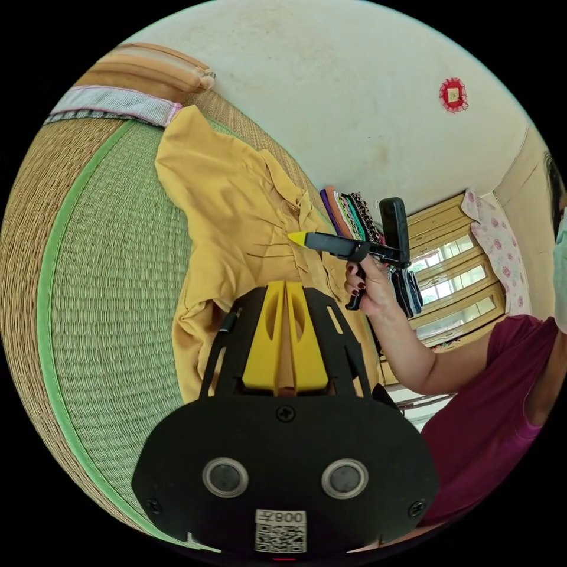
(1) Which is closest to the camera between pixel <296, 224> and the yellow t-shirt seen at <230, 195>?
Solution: The yellow t-shirt seen at <230, 195>.
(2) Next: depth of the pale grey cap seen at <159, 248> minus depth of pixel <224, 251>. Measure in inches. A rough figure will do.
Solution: Not found.
